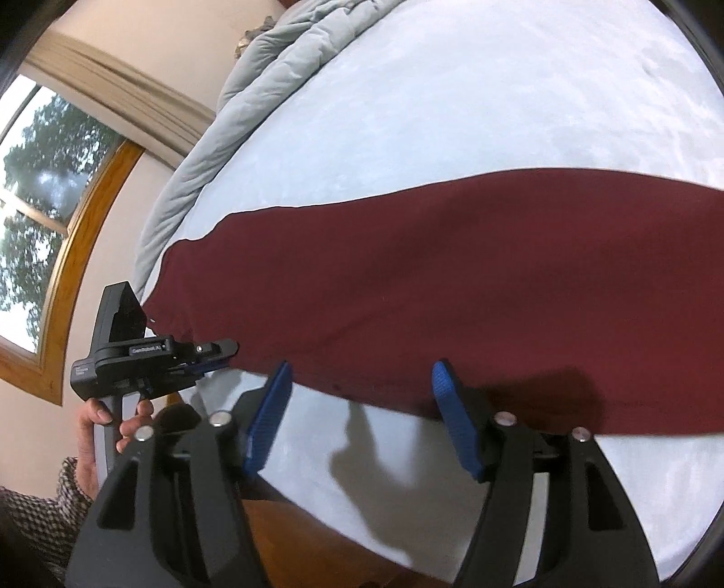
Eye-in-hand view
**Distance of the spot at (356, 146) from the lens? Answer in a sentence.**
In camera coordinates, the spot at (356, 146) has a depth of 298 mm.

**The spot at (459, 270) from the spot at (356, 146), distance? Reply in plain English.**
Straight-line distance, the spot at (459, 270) to the spot at (356, 146): 229 mm.

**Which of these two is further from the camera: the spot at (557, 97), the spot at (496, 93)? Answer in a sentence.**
In this photo, of the spot at (557, 97) and the spot at (496, 93), the more distant one is the spot at (496, 93).

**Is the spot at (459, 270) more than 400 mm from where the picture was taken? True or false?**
false

